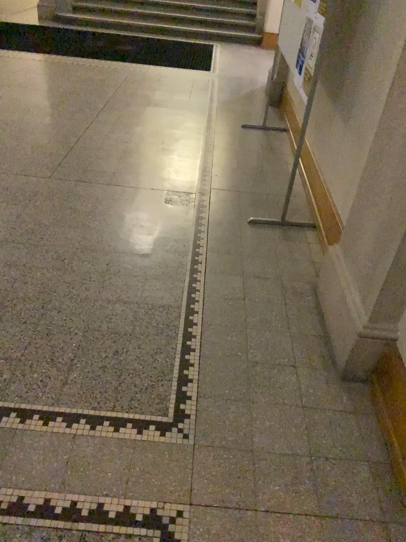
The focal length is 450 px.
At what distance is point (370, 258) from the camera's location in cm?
172

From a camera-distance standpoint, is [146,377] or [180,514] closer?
[180,514]

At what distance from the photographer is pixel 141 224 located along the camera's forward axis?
8.81 ft

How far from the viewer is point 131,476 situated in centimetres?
141

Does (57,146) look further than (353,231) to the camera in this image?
Yes

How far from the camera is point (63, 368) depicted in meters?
1.75

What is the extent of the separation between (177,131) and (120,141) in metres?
0.60

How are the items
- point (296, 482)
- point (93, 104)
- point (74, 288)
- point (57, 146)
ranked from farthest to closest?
point (93, 104)
point (57, 146)
point (74, 288)
point (296, 482)

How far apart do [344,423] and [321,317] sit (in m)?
0.56

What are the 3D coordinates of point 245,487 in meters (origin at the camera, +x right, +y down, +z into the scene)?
(0.14, 0.70, 1.42)

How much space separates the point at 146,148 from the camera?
145 inches

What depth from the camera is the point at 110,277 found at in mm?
2240

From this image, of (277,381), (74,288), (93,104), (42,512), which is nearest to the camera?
(42,512)

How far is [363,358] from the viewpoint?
176 cm

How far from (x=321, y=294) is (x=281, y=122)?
286 cm

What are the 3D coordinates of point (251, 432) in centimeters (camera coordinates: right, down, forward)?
(17, 59, 158)

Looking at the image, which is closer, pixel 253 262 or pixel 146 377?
pixel 146 377

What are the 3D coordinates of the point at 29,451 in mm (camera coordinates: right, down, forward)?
(-560, 602, 1451)

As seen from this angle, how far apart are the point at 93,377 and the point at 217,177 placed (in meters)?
2.01

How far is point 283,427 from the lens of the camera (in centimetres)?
161

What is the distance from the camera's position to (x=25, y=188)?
293cm

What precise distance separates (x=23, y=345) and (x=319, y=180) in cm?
196

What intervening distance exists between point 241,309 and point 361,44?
1.62 m
